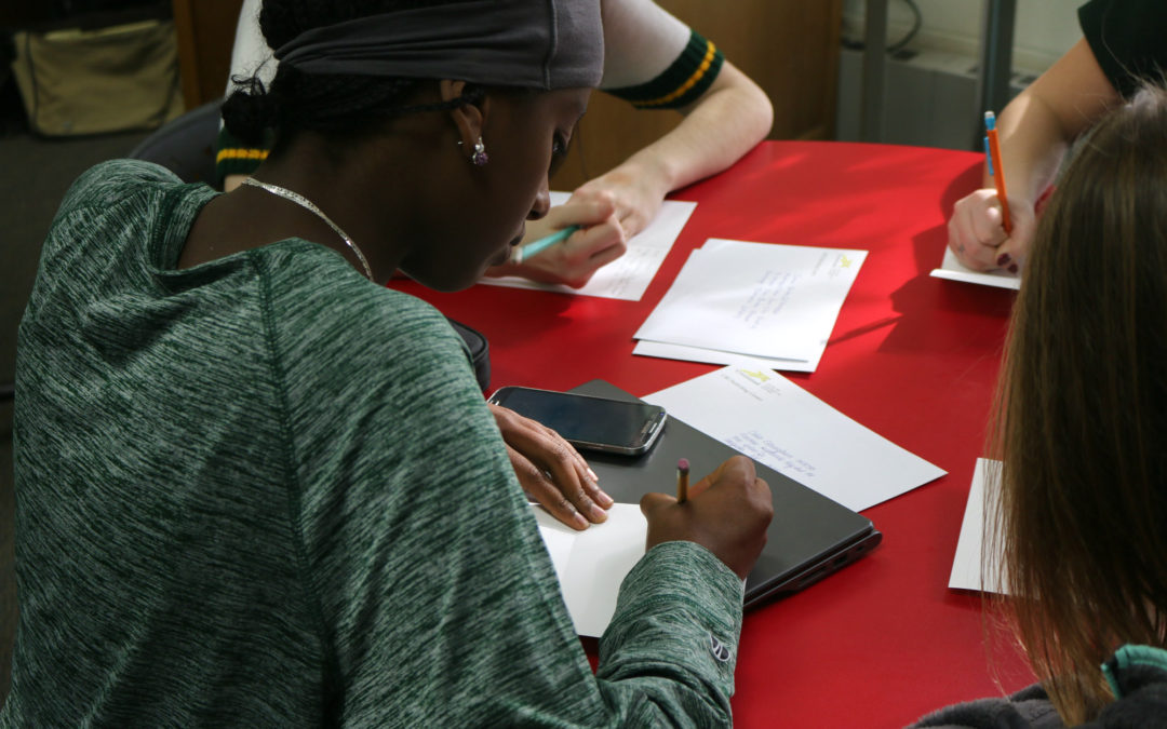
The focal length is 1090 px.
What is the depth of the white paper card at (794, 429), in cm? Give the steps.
Endpoints: (644, 397), (944, 474)
Physical span: about 30.8 cm
Apparent span = sqrt((944 - 644)^2 + (474 - 397)^2) = 310 px
Distance from the camera = focal length * physical span / apparent span = 1090 * 30.8 / 310 = 108.3 cm
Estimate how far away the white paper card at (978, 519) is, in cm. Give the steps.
Endpoints: (992, 459), (976, 592)
Physical span: about 11.1 cm
Apparent span = sqrt((992 - 976)^2 + (592 - 459)^2) = 134 px
Distance from the camera = focal length * physical span / apparent span = 1090 * 11.1 / 134 = 90.3 cm
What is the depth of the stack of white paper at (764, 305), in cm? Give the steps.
Endpoints: (633, 353), (867, 252)
Physical span: about 31.1 cm
Apparent span = sqrt((867 - 633)^2 + (353 - 252)^2) = 255 px
Distance from the camera = focal length * physical span / apparent span = 1090 * 31.1 / 255 = 132.9 cm
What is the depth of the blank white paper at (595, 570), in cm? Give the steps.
Endpoints: (531, 505), (601, 636)
Physical span: about 12.4 cm
Apparent span = sqrt((601 - 531)^2 + (636 - 505)^2) = 149 px
Distance from the camera = focal length * physical span / apparent span = 1090 * 12.4 / 149 = 90.7 cm
